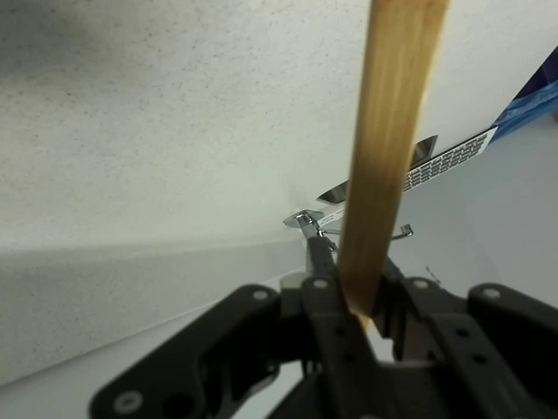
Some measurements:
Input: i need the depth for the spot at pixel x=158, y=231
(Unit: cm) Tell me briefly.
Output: About 52.7 centimetres.
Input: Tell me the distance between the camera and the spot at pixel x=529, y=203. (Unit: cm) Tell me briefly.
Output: It's about 184.9 centimetres away.
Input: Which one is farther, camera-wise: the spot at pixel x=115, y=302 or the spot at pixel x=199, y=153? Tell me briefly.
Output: The spot at pixel x=115, y=302 is further.
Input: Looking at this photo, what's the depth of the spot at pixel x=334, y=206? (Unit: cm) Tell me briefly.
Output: Roughly 111.1 centimetres.
